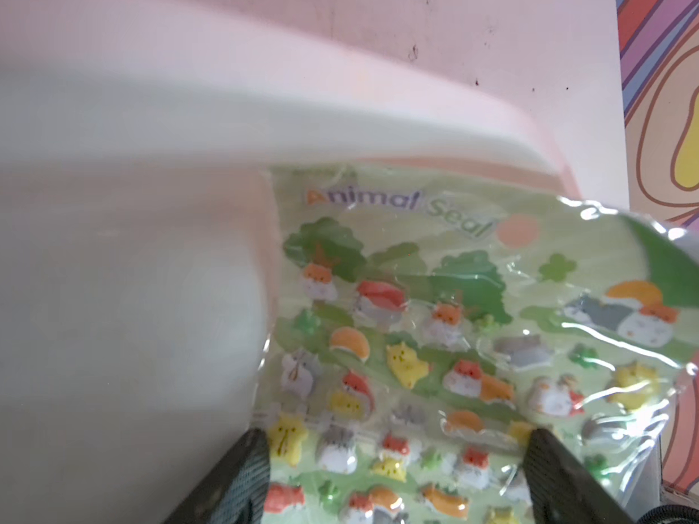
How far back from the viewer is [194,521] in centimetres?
7.2

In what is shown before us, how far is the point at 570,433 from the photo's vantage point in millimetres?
99

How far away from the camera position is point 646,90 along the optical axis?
1.056 ft

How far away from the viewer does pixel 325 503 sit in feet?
0.34

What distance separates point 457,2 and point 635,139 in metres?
0.32

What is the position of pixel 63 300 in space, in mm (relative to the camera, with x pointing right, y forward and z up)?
(-53, 78, -6)

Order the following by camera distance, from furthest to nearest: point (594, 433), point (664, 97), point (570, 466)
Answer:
point (664, 97)
point (594, 433)
point (570, 466)

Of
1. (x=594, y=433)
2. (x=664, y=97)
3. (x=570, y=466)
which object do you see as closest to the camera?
(x=570, y=466)

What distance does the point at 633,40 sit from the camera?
1.024ft

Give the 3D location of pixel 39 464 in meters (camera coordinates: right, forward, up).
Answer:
(-0.056, 0.079, -0.035)

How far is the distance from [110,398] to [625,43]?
1.448 feet

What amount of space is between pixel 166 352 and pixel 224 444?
2.8cm

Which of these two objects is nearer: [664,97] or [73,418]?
[73,418]

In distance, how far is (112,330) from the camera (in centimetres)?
8.4

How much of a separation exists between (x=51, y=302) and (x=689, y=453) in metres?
0.67

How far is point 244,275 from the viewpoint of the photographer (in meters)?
0.10

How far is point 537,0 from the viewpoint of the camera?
0.18 metres

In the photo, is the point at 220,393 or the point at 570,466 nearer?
the point at 570,466

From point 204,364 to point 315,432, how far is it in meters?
0.03

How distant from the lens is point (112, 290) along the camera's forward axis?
83 millimetres

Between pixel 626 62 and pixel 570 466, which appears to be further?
pixel 626 62

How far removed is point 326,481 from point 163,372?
0.154 feet

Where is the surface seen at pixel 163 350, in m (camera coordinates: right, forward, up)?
(-0.040, 0.090, -0.018)
